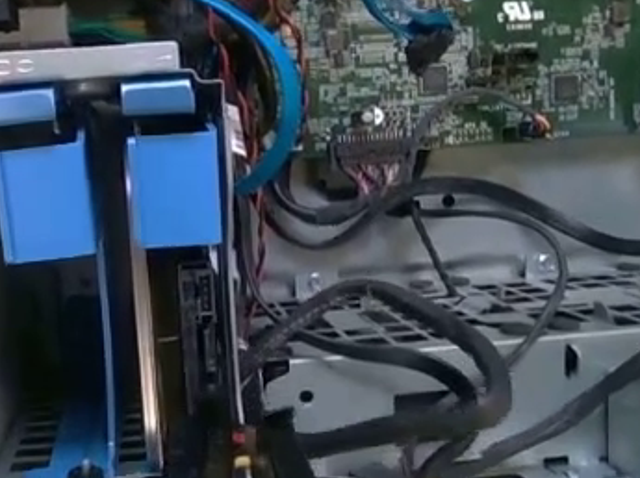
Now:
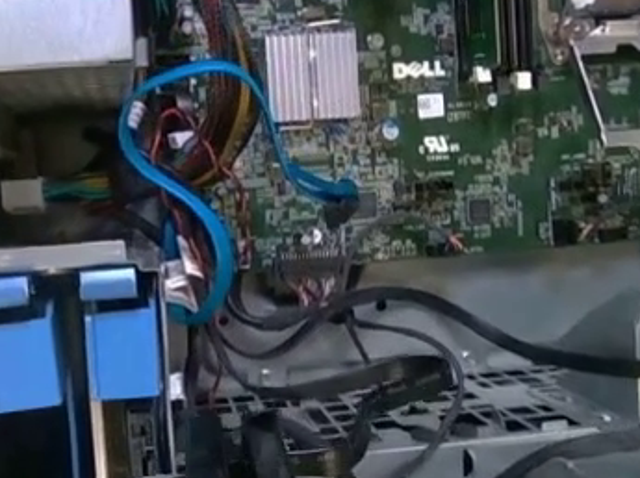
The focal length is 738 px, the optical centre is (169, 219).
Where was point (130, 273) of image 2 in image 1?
[185, 84]
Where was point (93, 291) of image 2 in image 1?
[138, 104]
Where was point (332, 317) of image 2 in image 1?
[396, 209]
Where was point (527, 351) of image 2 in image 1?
[626, 247]
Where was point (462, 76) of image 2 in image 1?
out of view
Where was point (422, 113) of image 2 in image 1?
out of view
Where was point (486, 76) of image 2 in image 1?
out of view
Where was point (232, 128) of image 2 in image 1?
out of view
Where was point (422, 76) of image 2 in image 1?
out of view
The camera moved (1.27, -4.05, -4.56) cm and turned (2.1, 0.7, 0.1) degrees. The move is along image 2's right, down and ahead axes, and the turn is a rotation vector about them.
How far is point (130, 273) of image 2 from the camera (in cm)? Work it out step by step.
In image 1: (185, 84)
Lens distortion: small
Corrected for the turn = (185, 84) rotated by (-2.1, -0.7, -0.1) degrees = (176, 112)
Parallax in y = 112 − 273 = -161 px
Pixels from centre = 112 − 219 = -107 px
Depth = (focal length × move down − pixels from centre × move ahead) ÷ parallax = (738 × (-4.05) − (-107) × (-4.56)) ÷ (-161) = (-2988.9 − 487.92) ÷ (-161) = -3476.82 ÷ (-161) = 21.6 cm
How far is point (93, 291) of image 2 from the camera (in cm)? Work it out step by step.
In image 1: (138, 104)
Lens distortion: small
Corrected for the turn = (138, 104) rotated by (-2.1, -0.7, -0.1) degrees = (129, 132)
Parallax in y = 132 − 291 = -159 px
Pixels from centre = 132 − 219 = -87 px
Depth = (focal length × move down − pixels from centre × move ahead) ÷ parallax = (738 × (-4.05) − (-87) × (-4.56)) ÷ (-159) = (-2988.9 − 396.72) ÷ (-159) = -3385.62 ÷ (-159) = 21.3 cm
